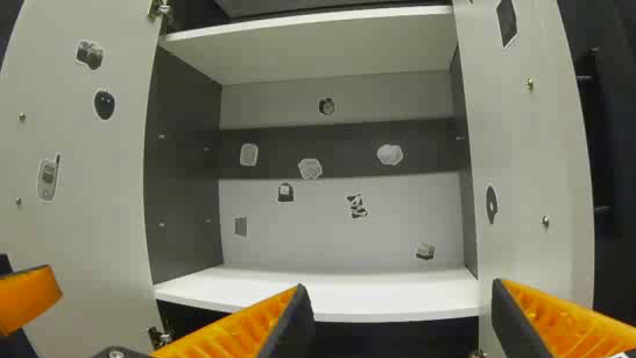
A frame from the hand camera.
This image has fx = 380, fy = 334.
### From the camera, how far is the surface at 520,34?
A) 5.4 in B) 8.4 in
B

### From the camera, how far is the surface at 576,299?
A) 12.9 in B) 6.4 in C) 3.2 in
B

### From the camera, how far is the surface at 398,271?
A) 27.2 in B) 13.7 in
A

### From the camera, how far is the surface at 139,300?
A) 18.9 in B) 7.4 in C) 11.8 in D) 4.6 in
A

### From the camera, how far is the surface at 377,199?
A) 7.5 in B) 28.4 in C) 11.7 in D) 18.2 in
B

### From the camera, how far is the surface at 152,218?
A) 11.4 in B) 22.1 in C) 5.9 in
B

